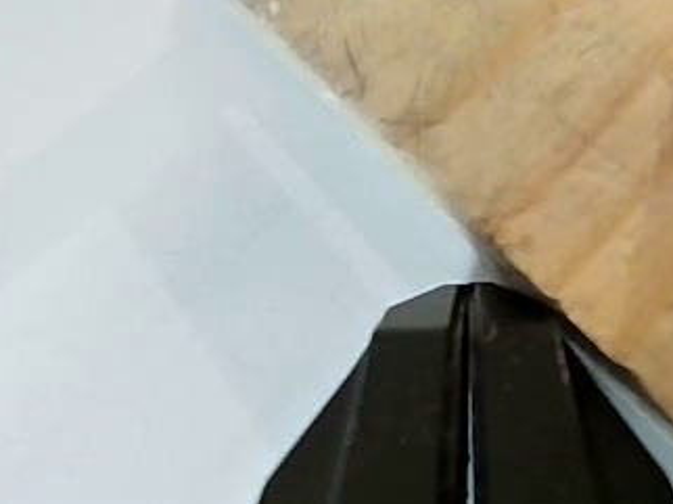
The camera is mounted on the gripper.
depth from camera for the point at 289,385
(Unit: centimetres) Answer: About 10.9 cm.
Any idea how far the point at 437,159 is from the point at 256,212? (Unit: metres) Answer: About 0.052 m.
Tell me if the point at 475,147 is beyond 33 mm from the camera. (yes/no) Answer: Yes.
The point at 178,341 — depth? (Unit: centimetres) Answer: About 12.2 cm.
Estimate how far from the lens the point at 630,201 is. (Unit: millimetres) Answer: About 70 mm.
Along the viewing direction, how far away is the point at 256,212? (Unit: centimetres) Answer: About 12.7 cm.
